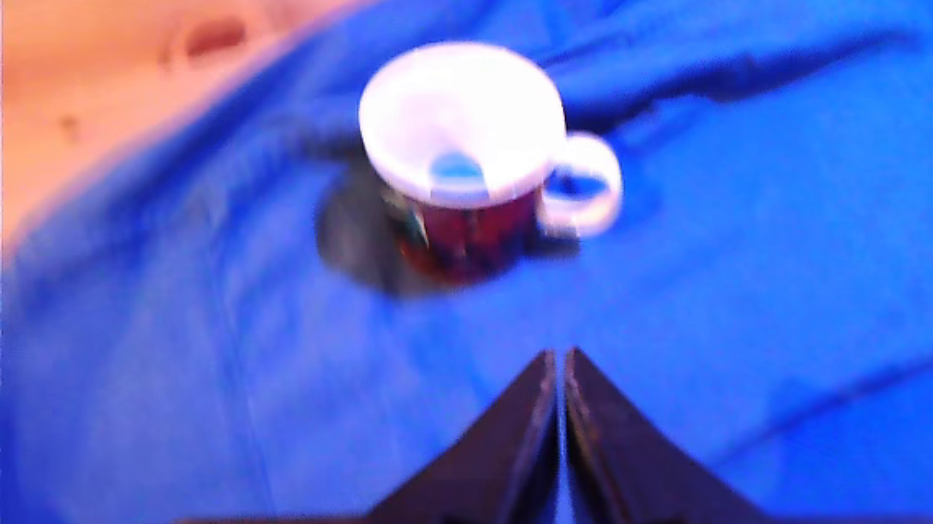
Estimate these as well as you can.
Q1. Width of the mug at (482, 169) please.
A1. about 76 mm

